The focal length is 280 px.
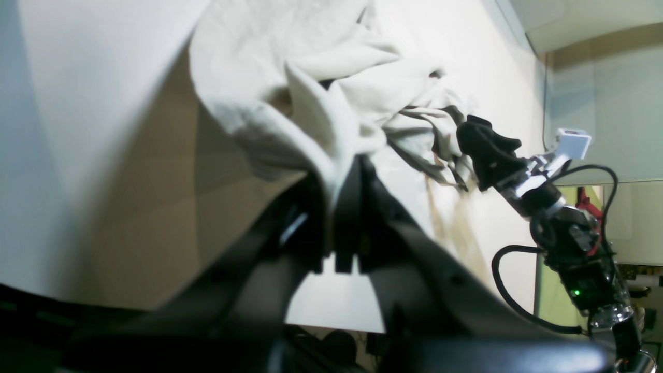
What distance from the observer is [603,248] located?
14.77 inches

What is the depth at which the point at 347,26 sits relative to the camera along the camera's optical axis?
1.042ft

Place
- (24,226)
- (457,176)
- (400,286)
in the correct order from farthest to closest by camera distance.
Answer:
1. (457,176)
2. (24,226)
3. (400,286)

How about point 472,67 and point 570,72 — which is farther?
point 570,72

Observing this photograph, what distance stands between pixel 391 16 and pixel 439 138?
18.7cm

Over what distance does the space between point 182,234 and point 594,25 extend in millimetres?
1003

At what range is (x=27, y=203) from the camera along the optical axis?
17.0cm

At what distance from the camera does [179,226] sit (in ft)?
0.72

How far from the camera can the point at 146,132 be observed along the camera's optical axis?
211mm

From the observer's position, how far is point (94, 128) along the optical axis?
0.632 feet

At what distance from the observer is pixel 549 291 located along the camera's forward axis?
29.93 inches

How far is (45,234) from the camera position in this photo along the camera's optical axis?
17.4 cm

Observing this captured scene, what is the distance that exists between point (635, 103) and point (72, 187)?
1.13m

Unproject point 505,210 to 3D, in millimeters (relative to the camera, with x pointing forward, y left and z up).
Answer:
(598, -359, -44)

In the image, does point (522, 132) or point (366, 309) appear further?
point (522, 132)

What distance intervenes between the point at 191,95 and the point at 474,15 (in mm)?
590

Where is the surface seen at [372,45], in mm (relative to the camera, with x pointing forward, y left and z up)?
(328, -41, 168)

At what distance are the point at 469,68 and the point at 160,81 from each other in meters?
0.53

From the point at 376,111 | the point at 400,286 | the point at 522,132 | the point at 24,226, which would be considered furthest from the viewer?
the point at 522,132

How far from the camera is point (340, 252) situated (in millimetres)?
97

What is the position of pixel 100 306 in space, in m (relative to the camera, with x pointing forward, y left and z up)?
(0.187, 0.159, -0.079)

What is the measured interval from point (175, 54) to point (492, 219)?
577mm
